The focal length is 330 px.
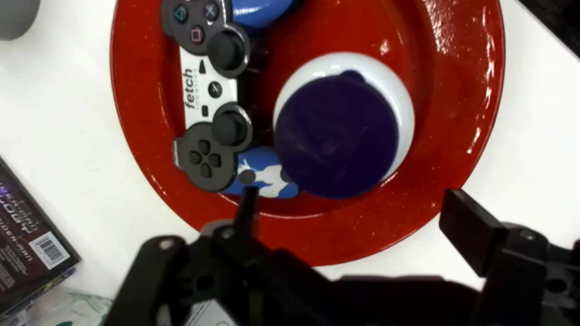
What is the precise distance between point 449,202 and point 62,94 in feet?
1.045

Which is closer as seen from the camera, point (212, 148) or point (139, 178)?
point (212, 148)

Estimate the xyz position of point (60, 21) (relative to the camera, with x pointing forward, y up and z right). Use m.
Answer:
(0.276, 0.117, -0.191)

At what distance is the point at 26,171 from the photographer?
32.9cm

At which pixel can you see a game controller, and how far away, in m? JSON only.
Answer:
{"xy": [199, 90], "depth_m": 0.223}

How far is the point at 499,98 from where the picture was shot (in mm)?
198

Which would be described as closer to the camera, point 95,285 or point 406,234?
point 406,234

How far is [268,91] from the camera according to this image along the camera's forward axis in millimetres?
243

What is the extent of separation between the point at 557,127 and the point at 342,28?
151mm

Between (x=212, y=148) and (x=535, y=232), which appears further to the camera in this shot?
(x=212, y=148)

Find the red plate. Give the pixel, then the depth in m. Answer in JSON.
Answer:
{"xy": [457, 112], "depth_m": 0.210}

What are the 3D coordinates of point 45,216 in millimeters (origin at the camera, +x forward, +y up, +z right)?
(334, -54, -245)

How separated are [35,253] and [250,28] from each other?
0.295 meters

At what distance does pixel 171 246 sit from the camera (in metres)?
0.103

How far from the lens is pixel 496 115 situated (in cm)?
20.1

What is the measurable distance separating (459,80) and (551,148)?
0.076 meters

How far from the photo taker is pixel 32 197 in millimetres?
334

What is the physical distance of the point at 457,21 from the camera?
0.196m

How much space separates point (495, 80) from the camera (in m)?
0.196
